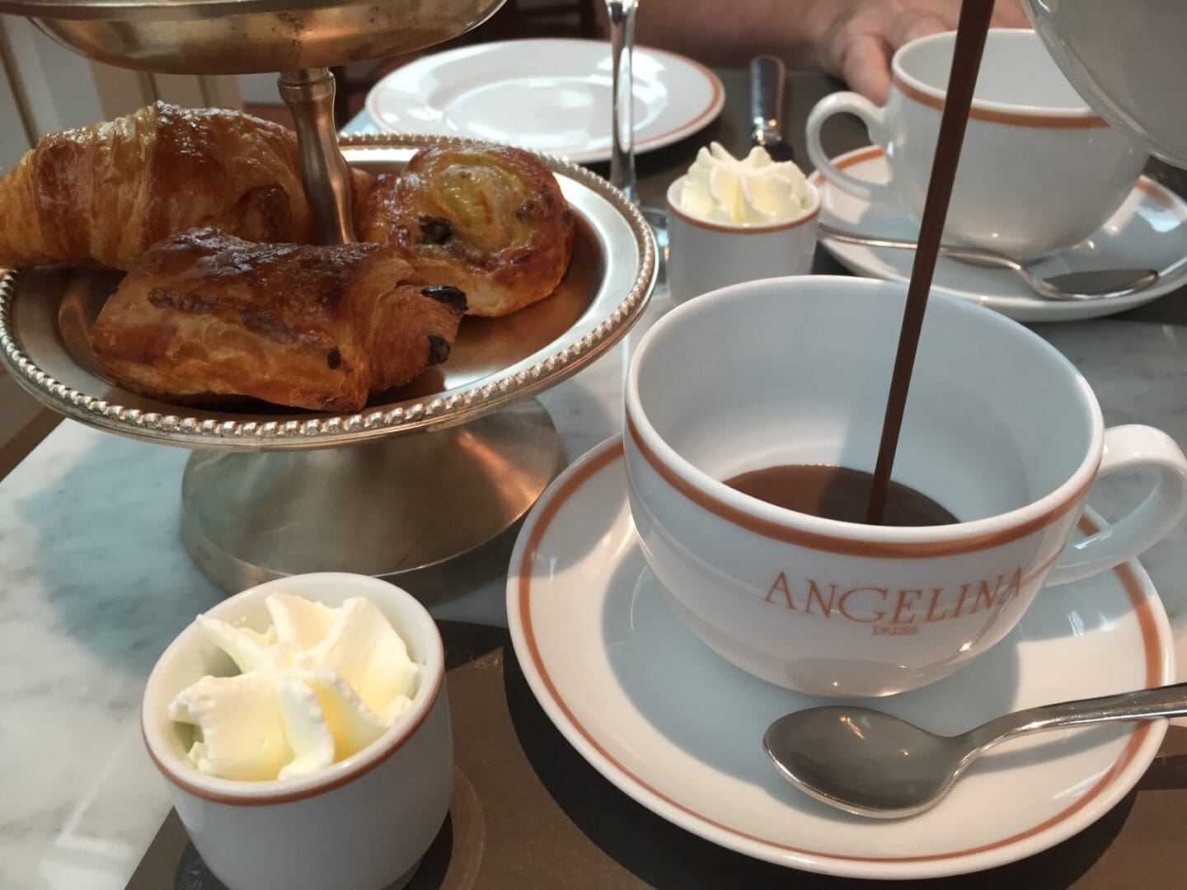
**Question:** Looking at this photo, would you say the metal spoon at (1038, 285) is nearer to the camera than the white saucer at (725, 709)?
(A) Yes (B) No
**Answer:** B

**Question:** Calculate the distance from the whipped cream swirl at (297, 690) to the surface at (1081, 171).
(A) 180 millimetres (B) 325 millimetres
**Answer:** B

**Question:** which one is more distant the surface at (1081, 171) or the spoon bowl at (868, 760)
(A) the spoon bowl at (868, 760) (B) the surface at (1081, 171)
**Answer:** B

